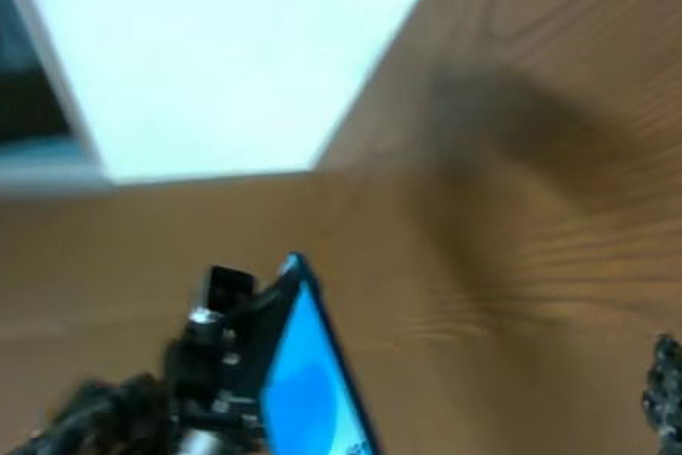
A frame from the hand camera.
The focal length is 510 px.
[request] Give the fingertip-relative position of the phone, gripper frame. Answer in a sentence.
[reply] Move 1.4 inches to the left, 5.2 inches down and 4.5 inches forward.
